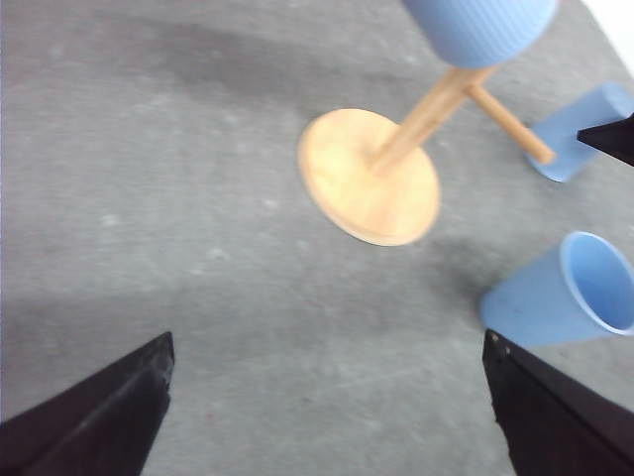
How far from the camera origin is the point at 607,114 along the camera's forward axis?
509 millimetres

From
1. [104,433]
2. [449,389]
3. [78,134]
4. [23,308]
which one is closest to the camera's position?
[104,433]

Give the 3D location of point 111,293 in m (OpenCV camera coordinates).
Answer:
(-0.145, 0.037, 0.300)

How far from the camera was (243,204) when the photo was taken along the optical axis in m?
0.373

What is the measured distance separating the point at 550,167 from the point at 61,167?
53.3 centimetres

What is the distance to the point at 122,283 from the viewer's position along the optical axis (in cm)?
30.6

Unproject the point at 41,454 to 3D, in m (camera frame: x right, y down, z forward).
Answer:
(-0.047, 0.035, 0.073)

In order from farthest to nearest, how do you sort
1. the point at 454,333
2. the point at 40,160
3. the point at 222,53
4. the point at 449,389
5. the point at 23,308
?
the point at 222,53, the point at 454,333, the point at 449,389, the point at 40,160, the point at 23,308

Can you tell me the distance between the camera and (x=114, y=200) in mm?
328

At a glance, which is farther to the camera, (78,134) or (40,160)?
(78,134)

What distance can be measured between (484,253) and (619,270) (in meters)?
0.123

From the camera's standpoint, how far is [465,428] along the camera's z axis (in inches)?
14.45

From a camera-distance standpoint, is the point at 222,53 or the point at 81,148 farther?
the point at 222,53

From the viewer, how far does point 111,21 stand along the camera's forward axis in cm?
39.8

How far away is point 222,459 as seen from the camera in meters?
0.285

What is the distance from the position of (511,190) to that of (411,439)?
323mm

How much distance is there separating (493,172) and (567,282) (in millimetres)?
230

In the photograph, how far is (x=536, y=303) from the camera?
36.7 cm

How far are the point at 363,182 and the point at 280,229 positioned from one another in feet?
0.315

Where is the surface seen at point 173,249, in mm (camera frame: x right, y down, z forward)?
(-115, 9, 331)

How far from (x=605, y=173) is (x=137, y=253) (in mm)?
634

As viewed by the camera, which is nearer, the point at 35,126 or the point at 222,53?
the point at 35,126

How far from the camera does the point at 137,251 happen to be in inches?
12.57
